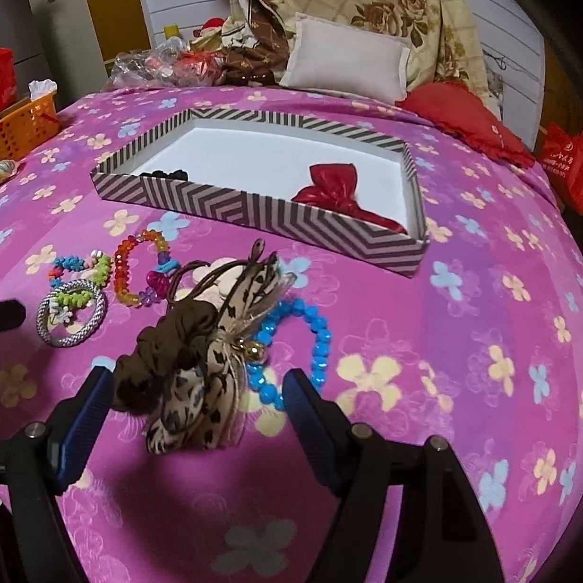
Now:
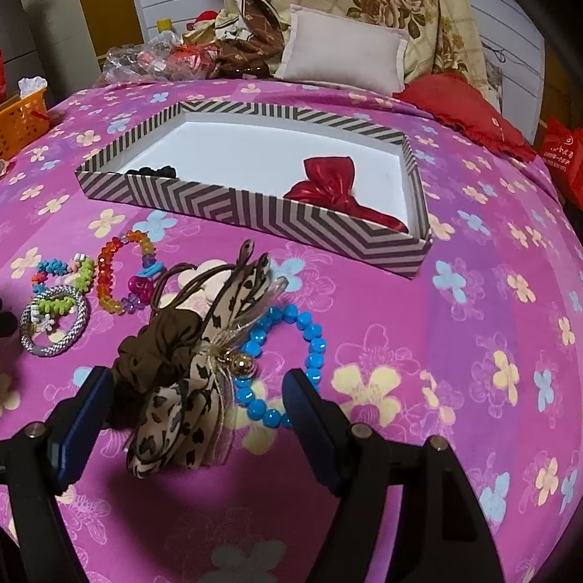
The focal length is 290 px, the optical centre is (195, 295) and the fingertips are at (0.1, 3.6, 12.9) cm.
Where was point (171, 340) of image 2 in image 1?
[189, 328]
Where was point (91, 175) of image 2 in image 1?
[106, 177]
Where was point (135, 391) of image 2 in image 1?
[155, 375]
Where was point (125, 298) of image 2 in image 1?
[143, 292]
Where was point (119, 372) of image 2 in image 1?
[141, 357]
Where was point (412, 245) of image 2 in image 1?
[410, 246]
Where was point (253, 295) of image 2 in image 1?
[264, 289]
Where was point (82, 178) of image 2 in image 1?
[97, 179]
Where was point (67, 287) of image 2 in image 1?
[85, 282]
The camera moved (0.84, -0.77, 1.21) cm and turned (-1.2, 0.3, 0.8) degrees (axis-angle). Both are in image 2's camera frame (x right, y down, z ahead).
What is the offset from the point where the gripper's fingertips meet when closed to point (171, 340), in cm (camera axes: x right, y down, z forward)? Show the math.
In image 1: (189, 328)
Lens distortion: small
Corrected for the turn = (189, 328) rotated by (1.2, -0.3, -0.8) degrees = (188, 322)
Disparity in y = 322 - 340 = -18 px
Pixels from centre = 322 - 295 = 27 px
Depth = (focal length * move down - pixels from centre * move ahead) / disparity = (290 * (-0.77) - 27 * 1.21) / (-18) = (-223.3 - 32.67) / (-18) = -255.97 / (-18) = 14.2 cm
Right of the camera = (x - centre x) * depth / focal length = (171 - 195) * 14.2 / 290 = -1.2 cm
Down from the camera = (y - centre y) * depth / focal length = (340 - 295) * 14.2 / 290 = 2.2 cm
Offset = (right, down, depth) - fingertips = (-1.2, 2.2, 14.2) - (0.1, 3.6, 12.9) = (-1.3, -1.4, 1.3) cm
Would the fingertips close on that exact spot? no
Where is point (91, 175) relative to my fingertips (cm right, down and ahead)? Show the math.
In image 1: (106, 177)
Lens distortion: too large to triangulate
Depth by eye ~ 25.7 cm
Right of the camera ~ -10.3 cm
Down from the camera ~ -12.0 cm
Offset = (right, down, depth) - fingertips = (-10.3, -12.0, 25.7) - (0.1, 3.6, 12.9) = (-10.4, -15.6, 12.8) cm
Would the fingertips close on that exact spot? no
